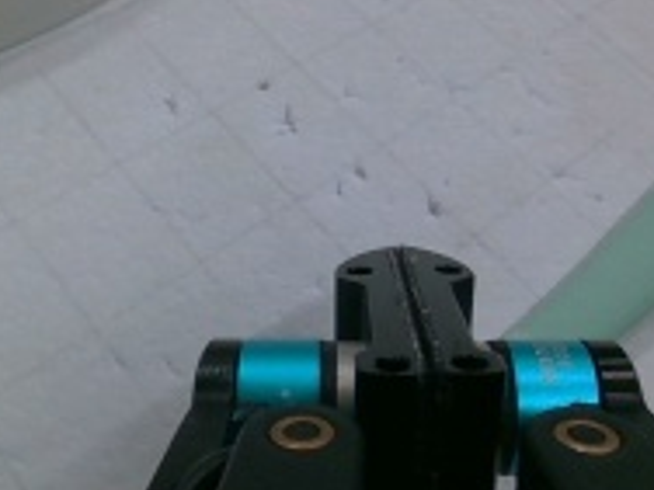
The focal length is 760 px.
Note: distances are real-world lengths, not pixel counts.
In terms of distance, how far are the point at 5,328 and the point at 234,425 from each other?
4.8 cm

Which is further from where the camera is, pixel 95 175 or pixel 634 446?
pixel 95 175

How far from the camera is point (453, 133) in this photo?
14.1 cm

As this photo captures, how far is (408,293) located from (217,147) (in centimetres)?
5.5

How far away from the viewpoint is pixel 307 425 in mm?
72

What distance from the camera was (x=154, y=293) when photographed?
0.382 ft

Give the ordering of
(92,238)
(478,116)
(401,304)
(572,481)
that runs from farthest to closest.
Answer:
(478,116)
(92,238)
(401,304)
(572,481)

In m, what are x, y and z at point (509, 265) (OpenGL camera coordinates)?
(0.031, -0.004, -0.127)

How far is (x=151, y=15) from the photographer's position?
14.7cm

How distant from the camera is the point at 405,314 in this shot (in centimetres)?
8.8

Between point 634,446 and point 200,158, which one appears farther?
point 200,158

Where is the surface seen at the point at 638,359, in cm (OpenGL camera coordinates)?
(5.0, -1.8, -12.0)

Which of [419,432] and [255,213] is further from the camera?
[255,213]

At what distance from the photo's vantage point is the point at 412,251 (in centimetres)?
10.0

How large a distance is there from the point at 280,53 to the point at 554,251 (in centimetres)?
6.3

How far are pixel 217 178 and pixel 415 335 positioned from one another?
0.188 feet

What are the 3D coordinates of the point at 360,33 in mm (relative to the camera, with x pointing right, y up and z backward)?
(7, 42, -152)

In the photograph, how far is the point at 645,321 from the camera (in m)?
0.124

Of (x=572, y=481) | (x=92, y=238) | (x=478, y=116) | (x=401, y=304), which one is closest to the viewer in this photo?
(x=572, y=481)

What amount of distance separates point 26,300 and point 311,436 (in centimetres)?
6.2

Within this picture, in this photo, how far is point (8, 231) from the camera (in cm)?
11.9

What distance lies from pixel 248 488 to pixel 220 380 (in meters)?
0.022

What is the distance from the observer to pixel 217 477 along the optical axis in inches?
2.89
